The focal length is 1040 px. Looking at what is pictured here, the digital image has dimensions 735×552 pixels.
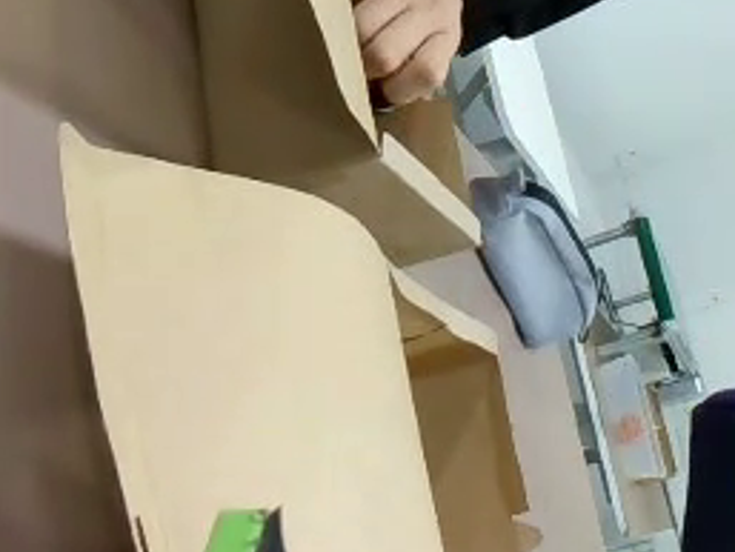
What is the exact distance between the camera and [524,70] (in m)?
1.893

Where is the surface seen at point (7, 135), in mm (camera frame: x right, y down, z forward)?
(-130, -49, 356)

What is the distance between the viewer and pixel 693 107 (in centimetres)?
369.9

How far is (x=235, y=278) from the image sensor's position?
0.321 meters

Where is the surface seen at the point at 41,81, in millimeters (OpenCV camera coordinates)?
(-127, -73, 383)

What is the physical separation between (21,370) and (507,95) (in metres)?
1.378

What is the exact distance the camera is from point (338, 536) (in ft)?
1.058

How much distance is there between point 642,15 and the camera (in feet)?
10.712

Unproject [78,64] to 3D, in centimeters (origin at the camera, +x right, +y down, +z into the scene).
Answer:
(-12.0, -8.5, 41.1)

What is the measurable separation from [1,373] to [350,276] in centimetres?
13.8

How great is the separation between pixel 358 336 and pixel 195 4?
23.2cm

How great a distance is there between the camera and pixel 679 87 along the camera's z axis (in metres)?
3.616

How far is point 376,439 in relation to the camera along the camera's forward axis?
0.376 metres

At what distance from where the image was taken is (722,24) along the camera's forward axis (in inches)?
131.23

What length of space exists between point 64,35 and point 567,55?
3.190m

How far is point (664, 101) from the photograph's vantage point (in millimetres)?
3665

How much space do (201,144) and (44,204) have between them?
0.140 meters
